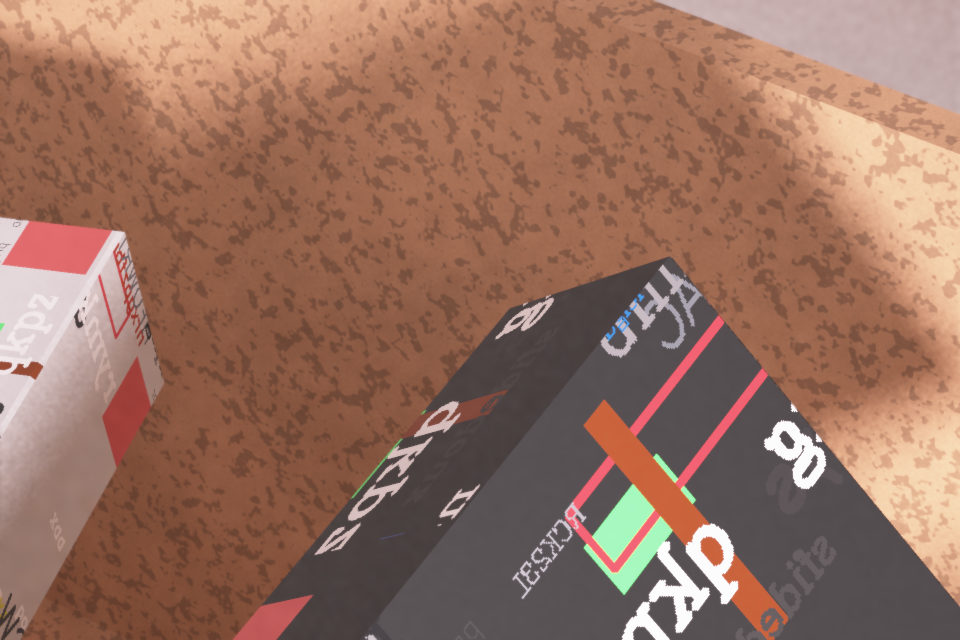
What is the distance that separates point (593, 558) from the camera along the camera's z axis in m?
0.418

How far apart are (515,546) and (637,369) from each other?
1.26 inches

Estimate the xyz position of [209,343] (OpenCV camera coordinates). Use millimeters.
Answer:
(-58, 5, 693)

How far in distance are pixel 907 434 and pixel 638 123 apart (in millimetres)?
76

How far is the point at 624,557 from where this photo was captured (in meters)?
0.421

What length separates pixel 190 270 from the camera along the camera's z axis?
684mm

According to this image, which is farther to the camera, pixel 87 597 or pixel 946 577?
pixel 87 597

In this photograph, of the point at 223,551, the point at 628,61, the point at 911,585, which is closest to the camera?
the point at 911,585

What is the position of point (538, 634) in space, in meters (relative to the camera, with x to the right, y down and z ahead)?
(0.007, 0.040, 0.411)

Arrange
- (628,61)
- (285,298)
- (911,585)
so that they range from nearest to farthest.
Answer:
(911,585) → (628,61) → (285,298)

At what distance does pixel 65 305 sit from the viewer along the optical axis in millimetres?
554

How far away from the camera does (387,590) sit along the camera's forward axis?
40.4 centimetres

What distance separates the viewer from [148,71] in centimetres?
66.0

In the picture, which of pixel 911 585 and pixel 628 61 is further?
pixel 628 61

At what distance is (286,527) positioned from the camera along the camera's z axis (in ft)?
2.329

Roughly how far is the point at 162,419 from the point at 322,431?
47 mm

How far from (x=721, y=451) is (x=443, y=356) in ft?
0.735

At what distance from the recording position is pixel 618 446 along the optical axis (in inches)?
16.69

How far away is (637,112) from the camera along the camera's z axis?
1.940 feet

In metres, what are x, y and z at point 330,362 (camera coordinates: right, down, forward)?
(-0.031, 0.009, 0.674)

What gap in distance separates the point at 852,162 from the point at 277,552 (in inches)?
7.90

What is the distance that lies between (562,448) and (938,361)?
178 millimetres
